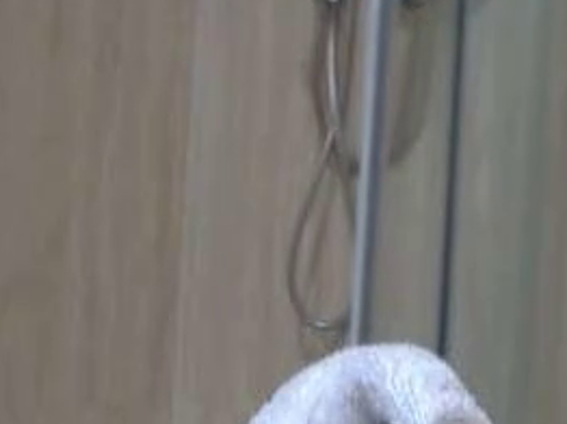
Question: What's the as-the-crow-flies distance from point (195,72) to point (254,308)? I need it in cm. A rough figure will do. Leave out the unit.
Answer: 39

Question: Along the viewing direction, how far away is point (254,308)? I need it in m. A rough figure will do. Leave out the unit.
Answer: 1.27

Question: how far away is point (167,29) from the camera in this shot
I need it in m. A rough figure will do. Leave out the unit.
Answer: 1.42

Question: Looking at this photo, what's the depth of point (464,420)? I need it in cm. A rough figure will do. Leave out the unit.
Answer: 21

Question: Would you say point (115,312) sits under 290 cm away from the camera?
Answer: Yep.

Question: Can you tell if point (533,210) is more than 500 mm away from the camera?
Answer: Yep.

